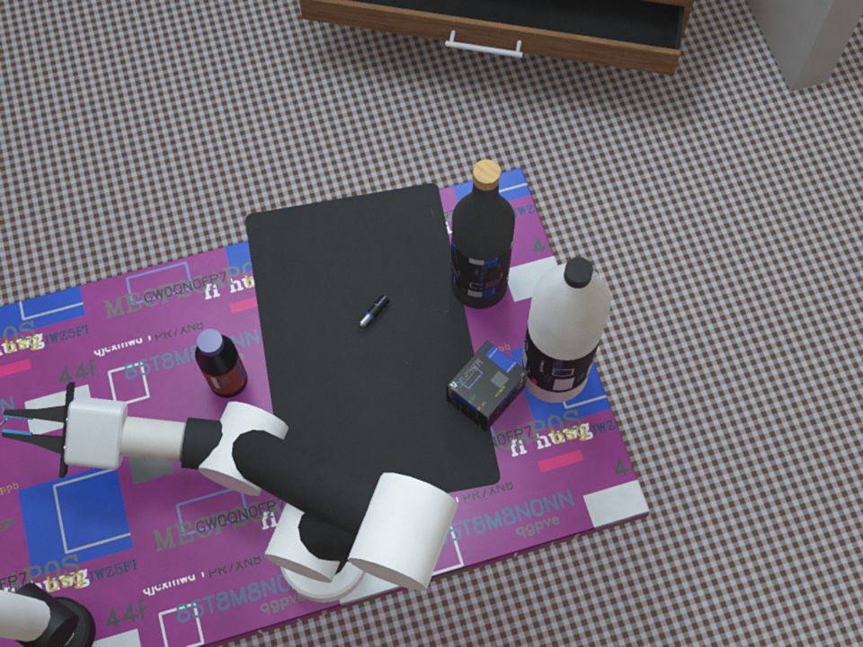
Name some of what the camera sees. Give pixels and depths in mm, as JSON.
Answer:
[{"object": "bottle", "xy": [220, 364], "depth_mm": 1471}]

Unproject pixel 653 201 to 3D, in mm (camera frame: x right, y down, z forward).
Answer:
(456, -251, 2501)

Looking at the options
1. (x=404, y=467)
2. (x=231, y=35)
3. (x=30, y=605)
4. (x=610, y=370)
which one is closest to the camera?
(x=30, y=605)

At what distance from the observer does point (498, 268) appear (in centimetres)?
150.5

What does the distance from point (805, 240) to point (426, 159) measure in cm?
79.1

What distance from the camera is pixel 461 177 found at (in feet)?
8.287

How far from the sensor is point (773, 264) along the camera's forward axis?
8.019 feet

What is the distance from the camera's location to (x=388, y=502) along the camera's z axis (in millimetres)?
1147

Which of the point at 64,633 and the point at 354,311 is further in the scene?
the point at 354,311

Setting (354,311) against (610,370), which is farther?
(610,370)

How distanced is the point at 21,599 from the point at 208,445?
27.2cm

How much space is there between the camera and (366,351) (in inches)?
62.54

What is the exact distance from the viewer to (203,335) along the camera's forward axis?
145.2cm

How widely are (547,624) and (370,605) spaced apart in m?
0.318

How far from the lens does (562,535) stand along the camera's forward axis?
149.5 centimetres

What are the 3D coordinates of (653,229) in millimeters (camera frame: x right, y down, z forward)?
(453, -191, 2476)

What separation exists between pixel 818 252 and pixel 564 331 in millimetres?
1288

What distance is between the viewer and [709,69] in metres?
2.622
